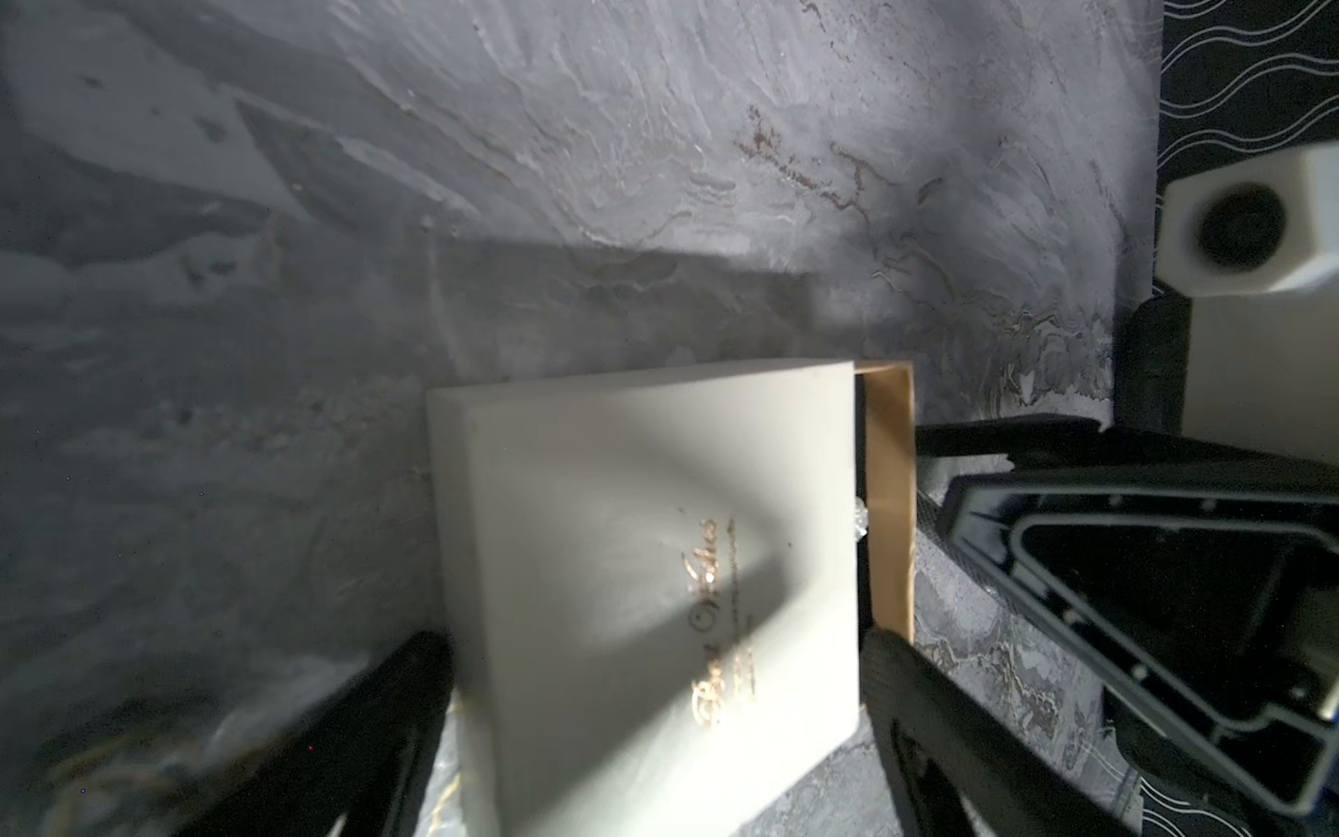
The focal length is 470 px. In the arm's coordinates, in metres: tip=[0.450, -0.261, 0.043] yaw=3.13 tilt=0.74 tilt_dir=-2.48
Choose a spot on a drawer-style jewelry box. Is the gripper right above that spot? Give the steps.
Drawer-style jewelry box: pixel (616, 551)
Going straight down, the gripper lands at: (659, 660)
Error right in the picture ≈ -0.013 m
Error up in the picture ≈ 0.026 m
Picture right, in the arm's axes = (cos(yaw), sin(yaw)) = (cos(3.13), sin(3.13)) = (-1.000, 0.012)
Picture up, in the arm's axes = (-sin(yaw), cos(yaw)) = (-0.012, -1.000)
Move = error right · picture right + error up · picture up = -0.013 · (-1.000, 0.012) + 0.026 · (-0.012, -1.000) = (0.013, -0.026) m
Target = tip + move = (0.450, -0.261) + (0.013, -0.026) = (0.463, -0.287) m
Length of the move = √(0.013² + (-0.026)²) = 0.029 m
Lined up (within 0.02 m)? 0.029 ≥ 0.02, so no
